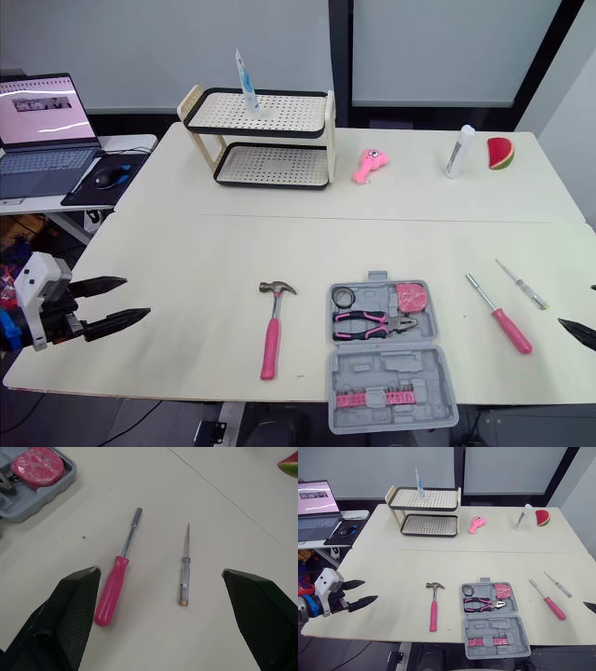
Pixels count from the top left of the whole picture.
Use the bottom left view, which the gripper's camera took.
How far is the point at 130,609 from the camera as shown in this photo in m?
0.22

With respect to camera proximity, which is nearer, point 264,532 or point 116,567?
point 116,567

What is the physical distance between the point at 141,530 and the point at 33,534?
13.7 cm

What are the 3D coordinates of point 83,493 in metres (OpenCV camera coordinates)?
(-0.092, -0.092, 0.256)

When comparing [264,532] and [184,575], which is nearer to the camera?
[184,575]

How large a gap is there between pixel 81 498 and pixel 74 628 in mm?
227

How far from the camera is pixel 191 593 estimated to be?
25.0cm

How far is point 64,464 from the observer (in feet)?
0.82

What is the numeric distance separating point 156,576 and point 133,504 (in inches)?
4.41

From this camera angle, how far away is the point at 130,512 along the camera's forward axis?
26.8 centimetres

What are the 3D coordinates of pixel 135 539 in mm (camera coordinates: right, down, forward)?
(-19, -28, 257)

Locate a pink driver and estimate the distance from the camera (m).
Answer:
(111, 591), 0.209 m

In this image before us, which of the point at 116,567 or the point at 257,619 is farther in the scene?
the point at 116,567

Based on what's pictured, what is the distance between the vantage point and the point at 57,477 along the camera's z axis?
9.23 inches

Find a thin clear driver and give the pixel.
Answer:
(185,573)

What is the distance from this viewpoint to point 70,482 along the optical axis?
0.821 ft

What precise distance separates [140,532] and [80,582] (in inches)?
7.66

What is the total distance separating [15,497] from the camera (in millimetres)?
225

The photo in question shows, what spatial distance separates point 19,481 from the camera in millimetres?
234
